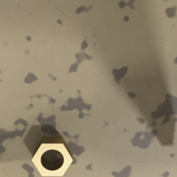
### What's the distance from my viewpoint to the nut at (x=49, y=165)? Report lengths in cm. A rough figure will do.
12 cm.

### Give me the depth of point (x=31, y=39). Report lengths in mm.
107 mm.

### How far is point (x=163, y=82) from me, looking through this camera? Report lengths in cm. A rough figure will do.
12 cm.

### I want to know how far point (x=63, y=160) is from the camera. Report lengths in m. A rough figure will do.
0.12 m.

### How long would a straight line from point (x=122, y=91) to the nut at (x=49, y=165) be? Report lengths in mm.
49 mm.

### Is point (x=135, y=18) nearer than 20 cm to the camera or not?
Yes.

